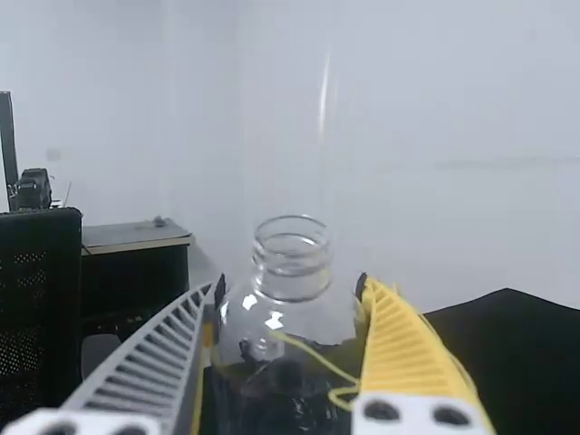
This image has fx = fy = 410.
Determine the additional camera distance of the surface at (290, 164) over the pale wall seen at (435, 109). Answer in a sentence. Relative to the camera, the surface at (290, 164) is deeper than the pale wall seen at (435, 109) by 355 millimeters.
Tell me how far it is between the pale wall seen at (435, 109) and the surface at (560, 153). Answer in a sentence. A string stretched from the pale wall seen at (435, 109) to the surface at (560, 153) would measure 208 millimeters.
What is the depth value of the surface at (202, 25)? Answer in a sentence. The depth of the surface at (202, 25) is 1297 millimeters.
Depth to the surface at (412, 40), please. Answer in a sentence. The depth of the surface at (412, 40) is 723 millimeters.
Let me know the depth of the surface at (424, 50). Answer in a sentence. From the lens, the surface at (424, 50) is about 705 millimeters away.
